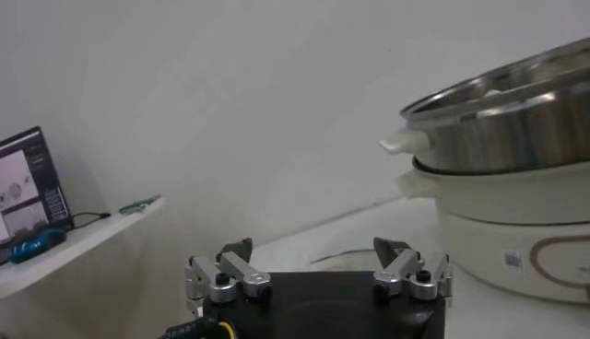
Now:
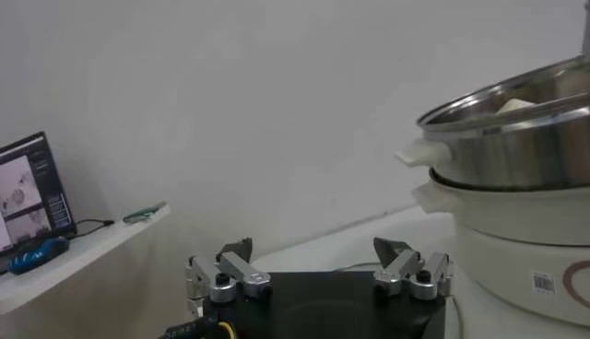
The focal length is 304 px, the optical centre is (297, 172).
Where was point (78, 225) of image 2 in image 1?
[75, 218]
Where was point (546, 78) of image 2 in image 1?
[521, 71]
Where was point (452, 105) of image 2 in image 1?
[434, 97]
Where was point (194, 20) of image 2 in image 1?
[186, 15]
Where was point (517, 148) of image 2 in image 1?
[488, 134]
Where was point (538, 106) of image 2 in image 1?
[509, 92]
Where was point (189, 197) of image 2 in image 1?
[184, 190]
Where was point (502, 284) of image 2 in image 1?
[479, 264]
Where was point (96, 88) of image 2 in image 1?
[90, 83]
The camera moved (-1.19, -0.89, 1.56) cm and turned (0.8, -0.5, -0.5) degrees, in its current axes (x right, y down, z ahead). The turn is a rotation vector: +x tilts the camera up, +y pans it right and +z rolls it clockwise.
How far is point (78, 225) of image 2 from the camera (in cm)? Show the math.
Same point in image 1: (75, 218)
Lens distortion: small
Corrected for the turn = (75, 218) rotated by (-0.8, 0.5, 0.5) degrees = (78, 220)
Parallax in y = 220 − 225 = -5 px, too small to triangulate
Depth ≈ 74.8 cm
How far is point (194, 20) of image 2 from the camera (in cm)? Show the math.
Same point in image 1: (186, 15)
Lens distortion: small
Corrected for the turn = (186, 15) rotated by (-0.8, 0.5, 0.5) degrees = (191, 20)
Parallax in x = 191 − 194 = -3 px, too small to triangulate
Depth ≈ 66.1 cm
